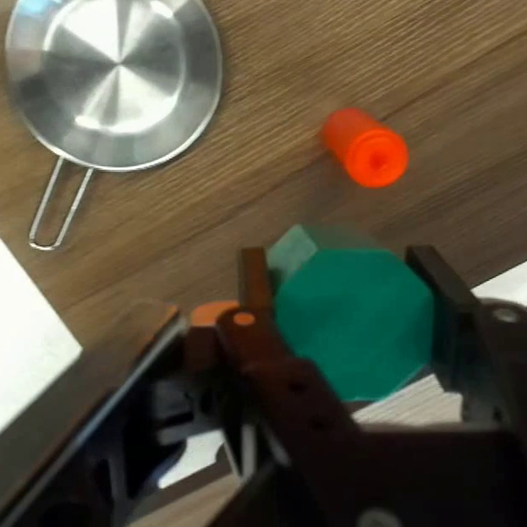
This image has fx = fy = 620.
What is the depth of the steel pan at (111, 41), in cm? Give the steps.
Actual size ≈ 13.3 cm
Edge pixels: (16, 107), (221, 80)
Apparent size = √((221 − 16)² + (107 − 80)²) = 207 px
Distance from the camera = focal length × actual size / apparent size = 620 × 13.3 / 207 = 39.8 cm
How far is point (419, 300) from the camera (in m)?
0.151
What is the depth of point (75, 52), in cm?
40.8
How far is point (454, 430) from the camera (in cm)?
9.7
